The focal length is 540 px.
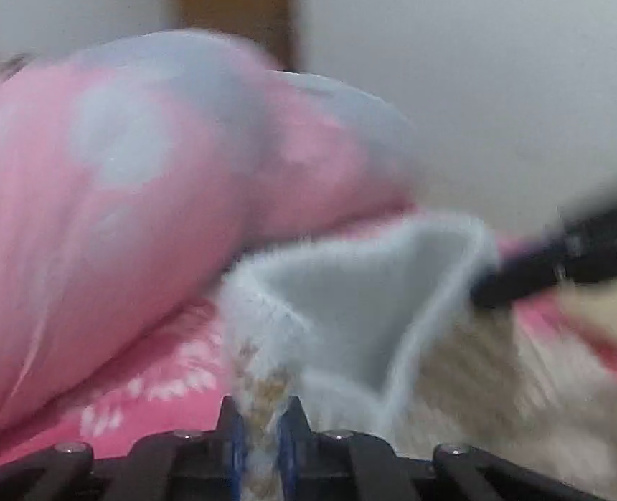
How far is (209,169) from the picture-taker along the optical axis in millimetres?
442

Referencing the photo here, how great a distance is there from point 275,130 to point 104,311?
0.30 metres

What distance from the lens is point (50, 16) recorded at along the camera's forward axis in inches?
77.23

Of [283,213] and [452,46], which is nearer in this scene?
[283,213]

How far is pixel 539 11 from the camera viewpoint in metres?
1.25

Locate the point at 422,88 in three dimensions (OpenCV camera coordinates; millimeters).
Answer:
(363, -510, 1589)

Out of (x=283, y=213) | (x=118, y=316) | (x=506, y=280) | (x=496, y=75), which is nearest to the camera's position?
(x=506, y=280)

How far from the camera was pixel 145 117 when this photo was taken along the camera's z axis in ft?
1.30

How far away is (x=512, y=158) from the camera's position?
143.3cm

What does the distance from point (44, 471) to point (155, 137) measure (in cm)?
35.1

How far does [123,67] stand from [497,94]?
4.115 feet

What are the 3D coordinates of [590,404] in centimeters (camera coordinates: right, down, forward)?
(18.7, 9.7, 30.2)

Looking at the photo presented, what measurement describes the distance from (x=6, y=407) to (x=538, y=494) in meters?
0.31

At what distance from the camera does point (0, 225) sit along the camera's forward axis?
0.28 meters

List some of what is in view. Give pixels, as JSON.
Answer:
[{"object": "garment", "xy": [369, 310]}]

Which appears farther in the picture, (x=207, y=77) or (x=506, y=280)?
(x=207, y=77)

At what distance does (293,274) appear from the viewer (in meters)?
0.18

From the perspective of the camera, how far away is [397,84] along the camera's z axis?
64.79 inches
